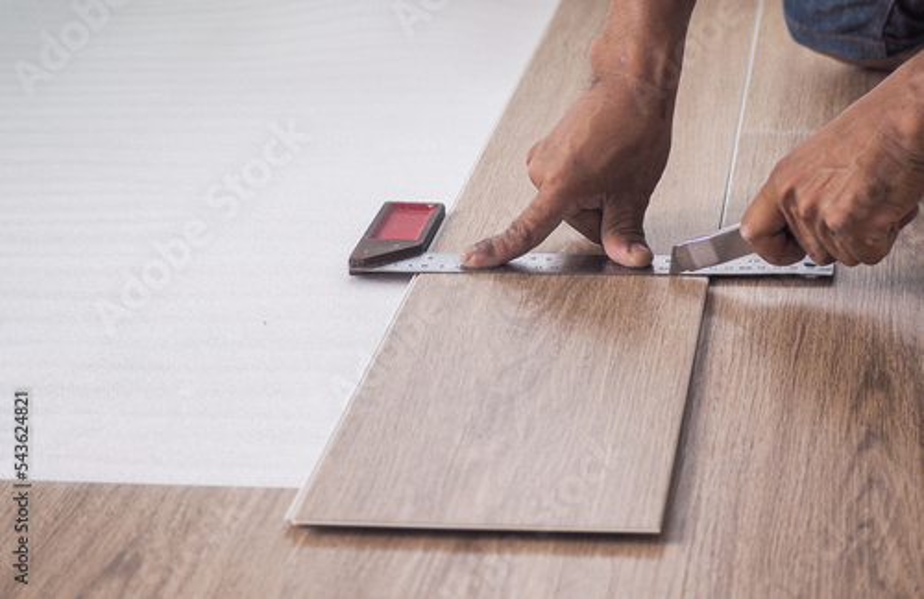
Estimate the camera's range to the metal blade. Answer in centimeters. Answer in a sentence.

The range from the camera to the metal blade is 104.8 cm.

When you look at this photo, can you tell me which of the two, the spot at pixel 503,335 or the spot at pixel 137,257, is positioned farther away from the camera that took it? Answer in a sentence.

Of the spot at pixel 503,335 and the spot at pixel 137,257, the one with the larger depth is the spot at pixel 137,257.

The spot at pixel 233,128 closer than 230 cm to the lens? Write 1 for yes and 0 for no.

1

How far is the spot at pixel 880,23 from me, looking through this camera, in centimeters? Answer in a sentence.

From the viewpoint of this photo, the spot at pixel 880,23 is 130.9 cm away.

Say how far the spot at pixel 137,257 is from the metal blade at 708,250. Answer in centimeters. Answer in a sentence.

The actual distance between the spot at pixel 137,257 and the metal blade at 708,250 is close to 41.9 cm.

